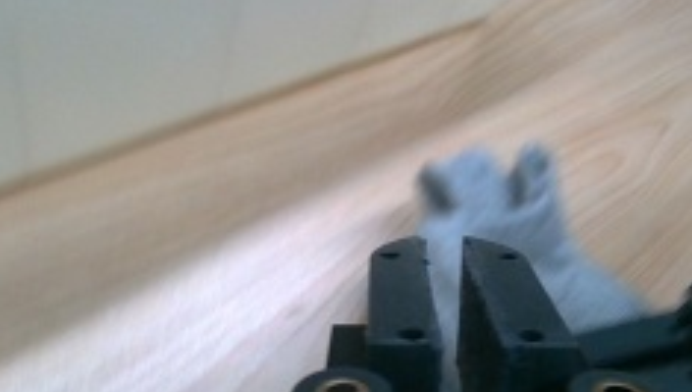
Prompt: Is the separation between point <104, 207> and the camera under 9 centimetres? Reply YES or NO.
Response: NO

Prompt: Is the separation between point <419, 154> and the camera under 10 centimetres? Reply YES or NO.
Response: NO

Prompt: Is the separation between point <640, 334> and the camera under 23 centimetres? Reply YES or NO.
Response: YES

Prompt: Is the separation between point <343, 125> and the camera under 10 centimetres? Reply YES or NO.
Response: NO

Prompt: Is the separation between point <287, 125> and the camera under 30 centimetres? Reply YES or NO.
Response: YES

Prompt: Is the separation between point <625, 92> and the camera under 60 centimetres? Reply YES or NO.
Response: YES

